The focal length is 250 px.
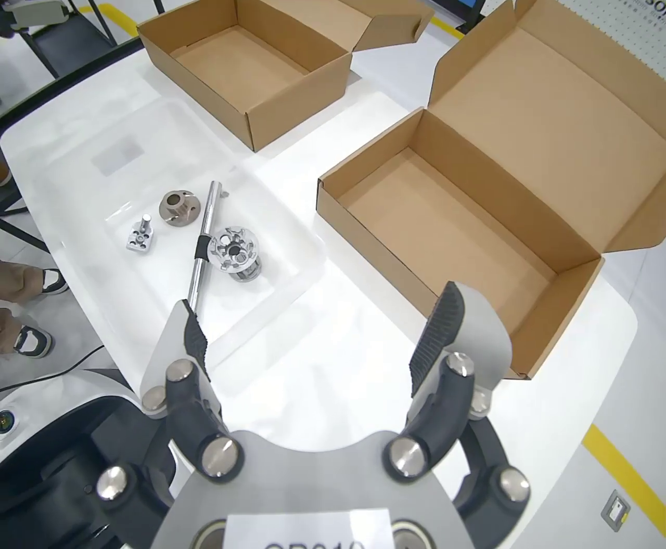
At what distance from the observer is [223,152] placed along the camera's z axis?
0.39m

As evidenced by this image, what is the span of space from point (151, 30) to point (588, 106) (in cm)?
69.4

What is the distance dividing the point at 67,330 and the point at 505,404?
1.28m

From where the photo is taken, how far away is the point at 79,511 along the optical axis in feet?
1.51

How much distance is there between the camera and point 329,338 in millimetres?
313

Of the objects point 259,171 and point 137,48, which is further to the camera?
point 137,48

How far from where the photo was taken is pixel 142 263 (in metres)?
0.33

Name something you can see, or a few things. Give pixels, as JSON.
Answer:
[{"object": "rod", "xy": [204, 234]}]

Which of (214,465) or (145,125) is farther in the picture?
(145,125)

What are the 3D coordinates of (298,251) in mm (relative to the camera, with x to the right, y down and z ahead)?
(-42, -32, 346)

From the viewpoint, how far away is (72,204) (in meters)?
0.34

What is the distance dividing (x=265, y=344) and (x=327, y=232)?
16.9 centimetres

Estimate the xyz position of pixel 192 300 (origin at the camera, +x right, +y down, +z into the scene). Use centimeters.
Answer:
(-16.8, 3.0, 30.9)

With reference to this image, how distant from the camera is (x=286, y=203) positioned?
368mm

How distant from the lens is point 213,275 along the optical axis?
32.9 centimetres

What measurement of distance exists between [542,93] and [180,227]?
1.743 ft

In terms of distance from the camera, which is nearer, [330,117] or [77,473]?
[330,117]

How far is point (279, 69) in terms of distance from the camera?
17.53 inches
